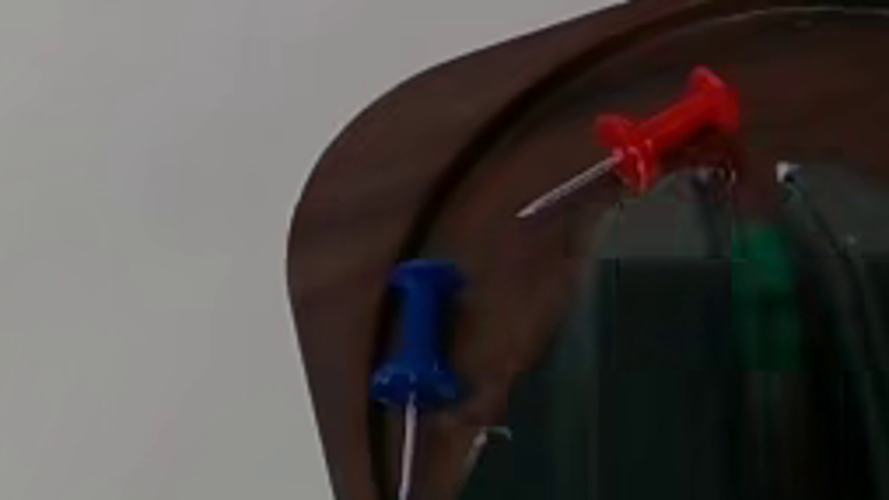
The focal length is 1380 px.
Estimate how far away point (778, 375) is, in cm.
7.8
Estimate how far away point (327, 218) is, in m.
0.189
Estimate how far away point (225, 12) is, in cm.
22.1
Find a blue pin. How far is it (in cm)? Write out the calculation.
Pixel: (414, 379)
Edge pixels: (415, 408), (420, 261)
Apparent span = √((420 − 415)² + (408 − 261)²) = 147 px
Physical span ≈ 1.9 cm
Distance from the camera = focal length × physical span / apparent span = 1380 × 1.9 / 147 = 17.8 cm
